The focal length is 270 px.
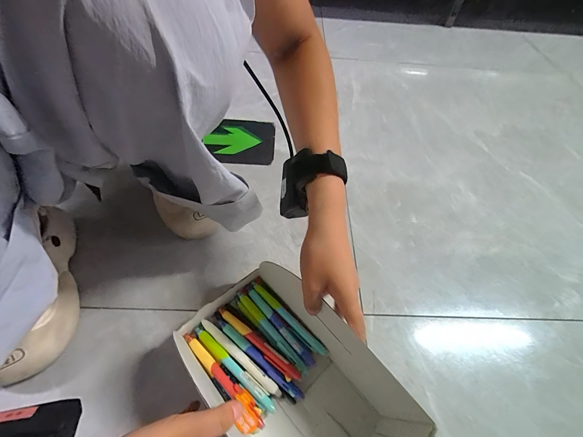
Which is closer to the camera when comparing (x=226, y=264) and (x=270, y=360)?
(x=270, y=360)

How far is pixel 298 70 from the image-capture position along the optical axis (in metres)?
0.293

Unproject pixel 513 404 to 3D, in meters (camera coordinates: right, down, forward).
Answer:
(0.294, 0.247, 0.355)

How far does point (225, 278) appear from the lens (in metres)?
0.420

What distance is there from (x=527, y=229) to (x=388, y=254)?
30.2cm

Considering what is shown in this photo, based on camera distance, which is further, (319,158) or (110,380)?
(110,380)

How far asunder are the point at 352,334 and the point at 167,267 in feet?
0.987

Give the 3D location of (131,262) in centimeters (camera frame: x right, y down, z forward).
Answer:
(-25.2, 7.0, 42.2)

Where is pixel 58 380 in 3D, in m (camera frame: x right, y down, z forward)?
(-0.293, 0.204, 0.337)

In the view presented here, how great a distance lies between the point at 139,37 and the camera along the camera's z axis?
133 mm

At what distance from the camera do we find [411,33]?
1.098 m

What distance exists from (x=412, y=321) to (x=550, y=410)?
193mm

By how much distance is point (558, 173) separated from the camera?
0.771 m

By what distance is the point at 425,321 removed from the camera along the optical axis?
0.411 m

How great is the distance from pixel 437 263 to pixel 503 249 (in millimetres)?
143

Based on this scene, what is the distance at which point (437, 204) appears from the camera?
1.854 feet

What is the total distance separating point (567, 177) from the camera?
2.456ft

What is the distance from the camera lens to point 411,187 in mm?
585

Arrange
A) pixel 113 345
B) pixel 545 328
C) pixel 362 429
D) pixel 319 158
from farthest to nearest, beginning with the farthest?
pixel 545 328 → pixel 113 345 → pixel 362 429 → pixel 319 158

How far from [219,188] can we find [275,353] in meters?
0.223

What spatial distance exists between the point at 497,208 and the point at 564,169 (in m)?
0.400

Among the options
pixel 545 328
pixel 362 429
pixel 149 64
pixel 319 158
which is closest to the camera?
pixel 149 64

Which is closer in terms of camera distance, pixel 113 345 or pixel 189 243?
pixel 113 345
